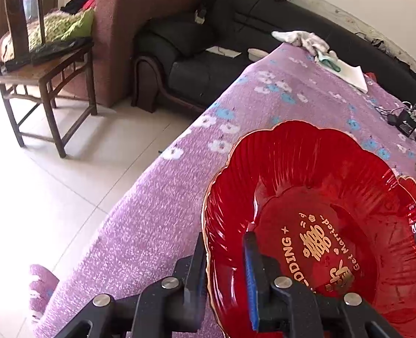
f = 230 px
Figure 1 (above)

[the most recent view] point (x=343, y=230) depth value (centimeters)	16.1
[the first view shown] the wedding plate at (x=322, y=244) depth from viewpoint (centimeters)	15.3
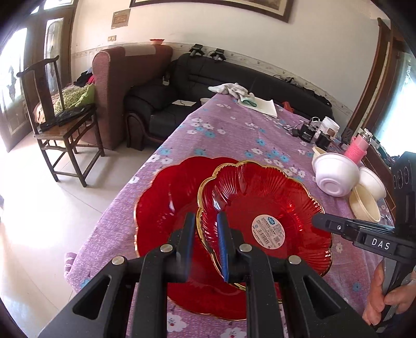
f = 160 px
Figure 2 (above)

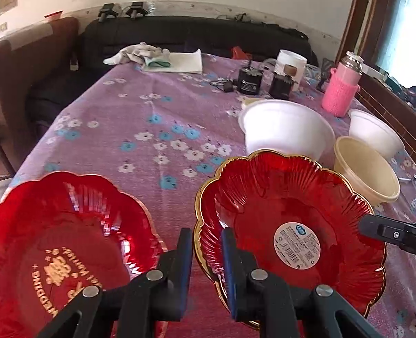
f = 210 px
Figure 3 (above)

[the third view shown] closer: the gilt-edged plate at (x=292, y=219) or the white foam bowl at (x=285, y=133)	gilt-edged plate
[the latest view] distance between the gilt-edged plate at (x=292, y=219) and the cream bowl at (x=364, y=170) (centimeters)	28.1
